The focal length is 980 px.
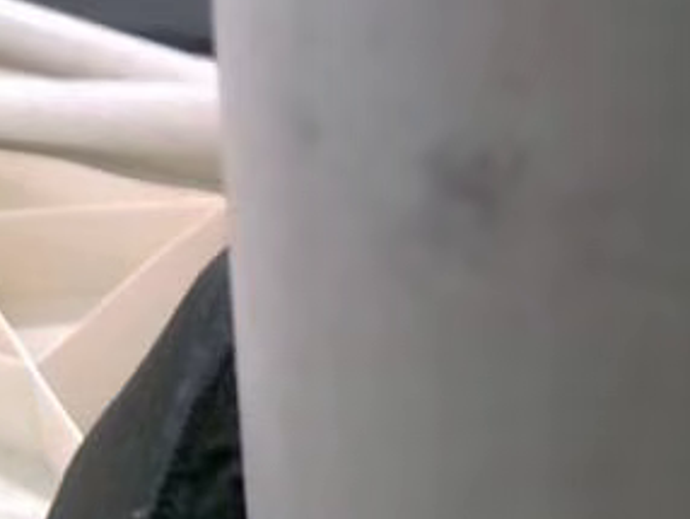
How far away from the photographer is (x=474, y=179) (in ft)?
0.171

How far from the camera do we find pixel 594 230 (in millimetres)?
51

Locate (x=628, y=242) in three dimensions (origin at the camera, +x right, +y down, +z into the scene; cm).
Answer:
(1.5, -0.1, 5.1)

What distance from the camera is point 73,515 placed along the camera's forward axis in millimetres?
67

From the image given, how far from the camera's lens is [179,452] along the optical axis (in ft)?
0.214

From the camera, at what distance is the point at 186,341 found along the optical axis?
0.238ft

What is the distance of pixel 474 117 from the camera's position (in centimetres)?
5.1

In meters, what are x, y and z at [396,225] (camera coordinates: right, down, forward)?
(0.003, -0.002, 0.055)

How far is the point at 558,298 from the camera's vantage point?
5.3 centimetres

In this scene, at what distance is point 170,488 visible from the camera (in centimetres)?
6.4

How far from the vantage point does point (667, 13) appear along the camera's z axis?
46mm

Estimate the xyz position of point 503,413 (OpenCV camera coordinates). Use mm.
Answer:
(9, 9, 57)
